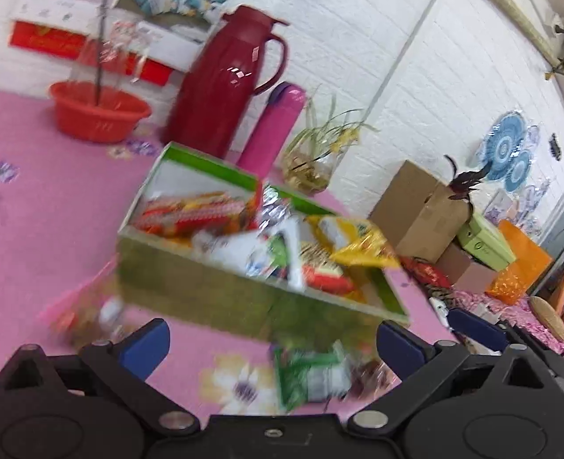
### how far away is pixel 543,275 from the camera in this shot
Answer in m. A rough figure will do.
I'd say 2.19 m.

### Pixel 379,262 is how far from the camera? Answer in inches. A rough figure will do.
About 14 in from the camera.

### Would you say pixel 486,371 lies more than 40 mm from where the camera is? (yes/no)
yes

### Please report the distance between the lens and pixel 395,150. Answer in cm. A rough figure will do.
Its depth is about 88 cm.

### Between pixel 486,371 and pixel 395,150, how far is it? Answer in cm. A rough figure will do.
Somewhere around 89 cm.

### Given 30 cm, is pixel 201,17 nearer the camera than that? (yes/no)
no

